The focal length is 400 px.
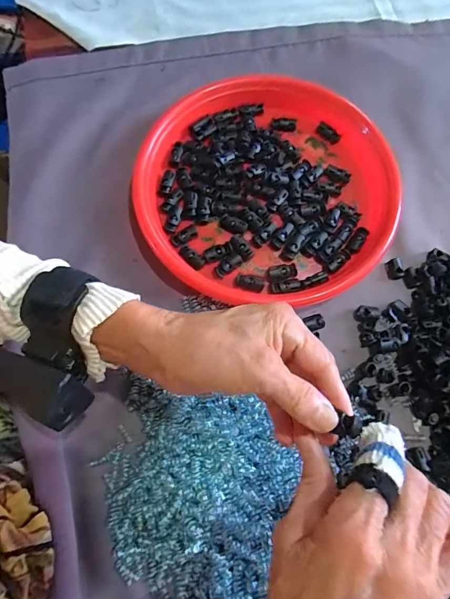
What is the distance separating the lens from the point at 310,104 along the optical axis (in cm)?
42.2

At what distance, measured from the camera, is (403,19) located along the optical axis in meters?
0.489

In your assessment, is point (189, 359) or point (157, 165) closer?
point (189, 359)

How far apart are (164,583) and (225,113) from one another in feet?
1.448

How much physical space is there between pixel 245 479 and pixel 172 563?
84 mm

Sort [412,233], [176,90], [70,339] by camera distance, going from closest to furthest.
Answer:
[70,339], [412,233], [176,90]

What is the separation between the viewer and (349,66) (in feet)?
1.520

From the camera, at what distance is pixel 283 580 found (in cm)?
18.9

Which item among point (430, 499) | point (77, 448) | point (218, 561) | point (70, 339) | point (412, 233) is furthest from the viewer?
point (412, 233)

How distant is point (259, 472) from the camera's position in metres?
0.312

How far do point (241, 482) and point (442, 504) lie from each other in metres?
0.149

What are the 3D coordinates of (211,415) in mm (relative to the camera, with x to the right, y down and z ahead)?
(-10, 92, 323)

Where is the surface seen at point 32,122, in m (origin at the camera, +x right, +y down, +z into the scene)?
(-0.211, -0.195, 0.447)

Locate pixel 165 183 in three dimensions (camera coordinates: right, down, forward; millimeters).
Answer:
(-60, -120, 412)

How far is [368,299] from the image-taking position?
1.255 feet

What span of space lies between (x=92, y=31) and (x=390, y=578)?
589 mm

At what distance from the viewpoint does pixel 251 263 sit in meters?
0.388

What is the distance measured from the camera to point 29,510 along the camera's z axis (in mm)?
291

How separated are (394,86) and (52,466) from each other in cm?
52.0

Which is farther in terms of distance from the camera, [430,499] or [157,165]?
[157,165]

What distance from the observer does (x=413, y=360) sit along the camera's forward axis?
0.353m

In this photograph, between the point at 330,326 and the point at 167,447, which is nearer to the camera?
the point at 167,447

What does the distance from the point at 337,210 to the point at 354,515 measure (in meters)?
0.292
